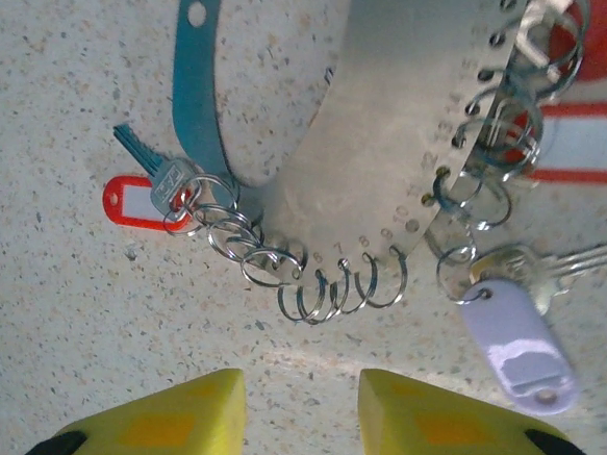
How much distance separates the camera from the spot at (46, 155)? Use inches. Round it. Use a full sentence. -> Measured from the camera, the spot at (46, 155) is 8 in away.
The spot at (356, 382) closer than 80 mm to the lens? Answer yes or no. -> No
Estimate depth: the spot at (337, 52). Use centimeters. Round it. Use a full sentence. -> The spot at (337, 52) is at a depth of 14 cm.
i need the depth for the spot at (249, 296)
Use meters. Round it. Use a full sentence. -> The depth of the spot at (249, 296) is 0.17 m.
